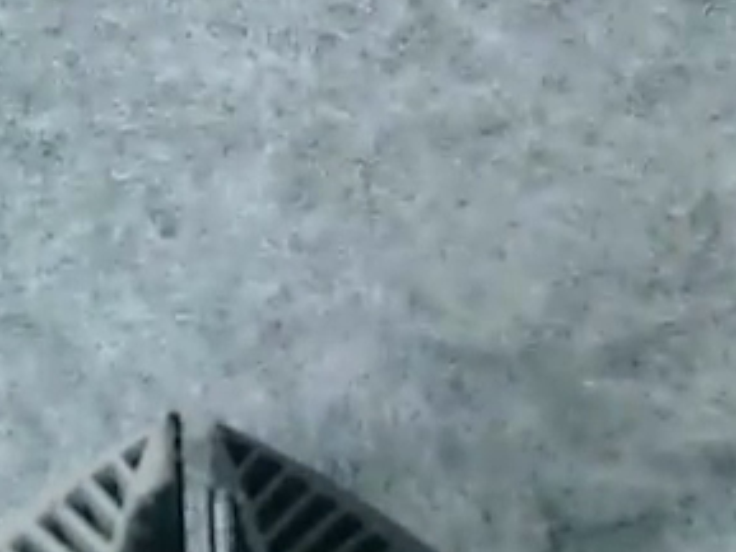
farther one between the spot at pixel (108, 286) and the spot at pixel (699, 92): spot at pixel (699, 92)
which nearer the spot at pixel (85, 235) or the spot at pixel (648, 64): spot at pixel (85, 235)
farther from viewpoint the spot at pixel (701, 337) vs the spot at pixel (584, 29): spot at pixel (584, 29)
